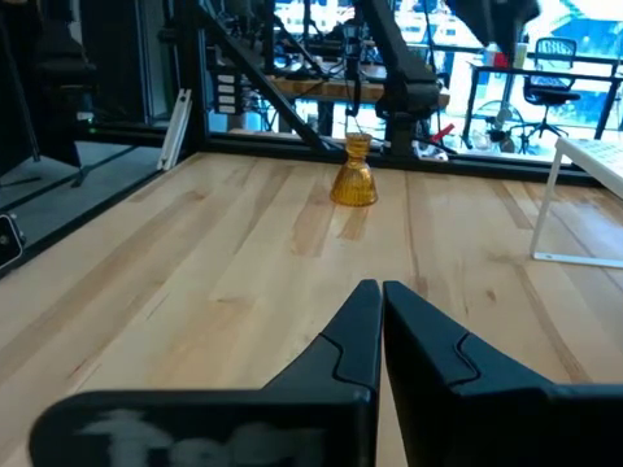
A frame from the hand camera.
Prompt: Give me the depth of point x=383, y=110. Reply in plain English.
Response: Somewhere near 69.9 cm.

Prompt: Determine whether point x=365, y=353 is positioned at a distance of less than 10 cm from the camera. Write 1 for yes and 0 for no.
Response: 1

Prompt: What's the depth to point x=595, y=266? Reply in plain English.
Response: I'd estimate 44.1 cm.

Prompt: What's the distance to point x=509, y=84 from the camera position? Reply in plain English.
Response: 295.4 cm, roughly.

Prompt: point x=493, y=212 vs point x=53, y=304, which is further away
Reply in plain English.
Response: The farther one is point x=493, y=212.

